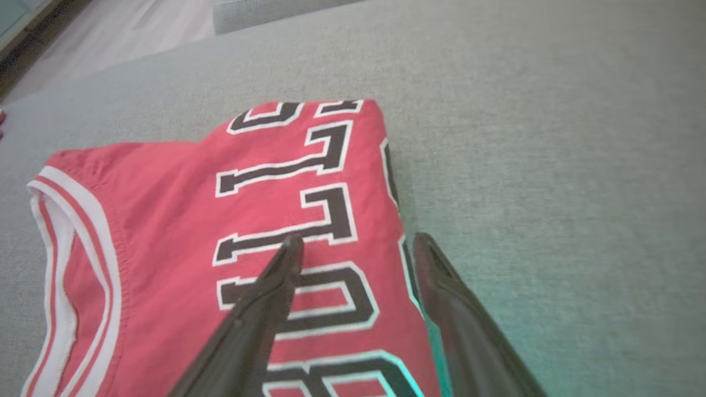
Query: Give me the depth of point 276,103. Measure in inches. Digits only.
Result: 5.2
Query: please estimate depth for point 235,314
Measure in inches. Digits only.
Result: 2.8
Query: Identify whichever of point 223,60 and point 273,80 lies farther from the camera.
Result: point 223,60
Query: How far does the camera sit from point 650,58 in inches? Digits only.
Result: 6.3
